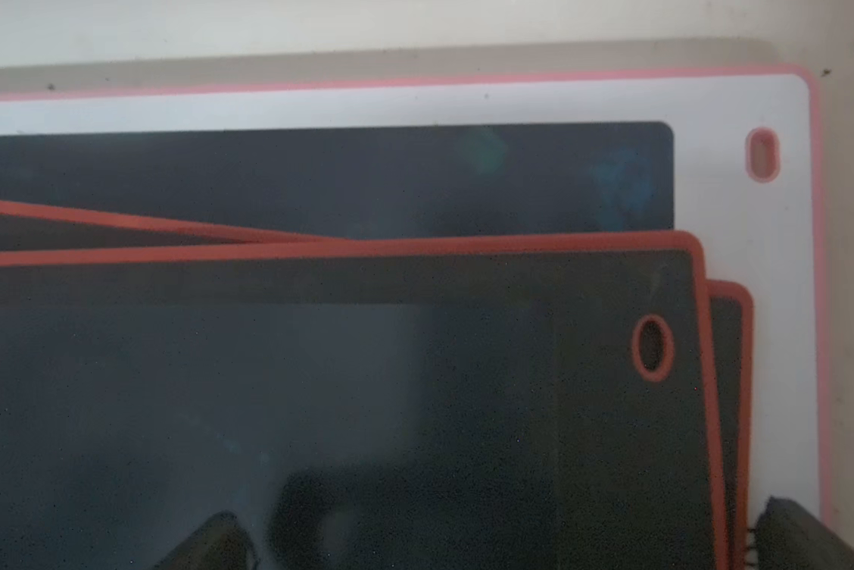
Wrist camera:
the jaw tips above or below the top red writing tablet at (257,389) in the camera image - Below.
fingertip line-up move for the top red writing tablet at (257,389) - Left: 1.7 inches and up: 0.4 inches.
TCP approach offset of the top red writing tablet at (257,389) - 0.9 inches.
